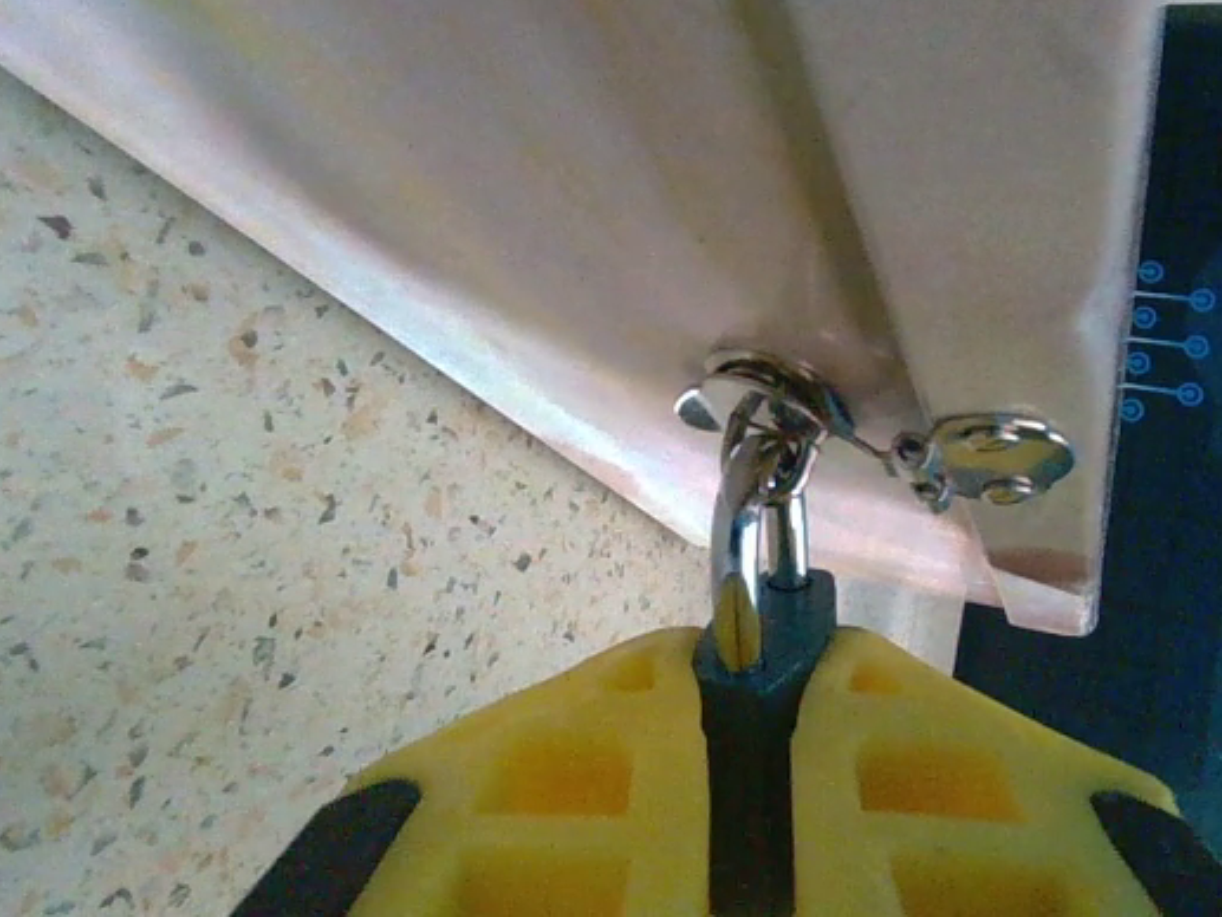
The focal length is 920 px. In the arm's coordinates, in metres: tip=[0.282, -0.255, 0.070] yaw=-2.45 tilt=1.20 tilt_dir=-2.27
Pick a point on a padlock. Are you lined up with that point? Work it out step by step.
Padlock: pixel (778, 542)
Going straight down, the gripper lands at: (312, 566)
Gap right in the picture ≈ 0.000 m
Gap up in the picture ≈ 0.017 m
Picture right, in the arm's axes = (cos(yaw), sin(yaw)) = (cos(-2.45), sin(-2.45)) = (-0.770, -0.638)
Picture up, in the arm's axes = (-sin(yaw), cos(yaw)) = (0.638, -0.770)
Move = gap right × picture right + gap up × picture up = 0.000 × (-0.770, -0.638) + 0.017 × (0.638, -0.770) = (0.011, -0.013) m
Target = tip + move = (0.282, -0.255) + (0.011, -0.013) = (0.293, -0.268) m
Distance to move = √(0.011² + (-0.013)²) = 0.017 m
Lined up (within 0.02 m)? 0.017 < 0.02, so yes
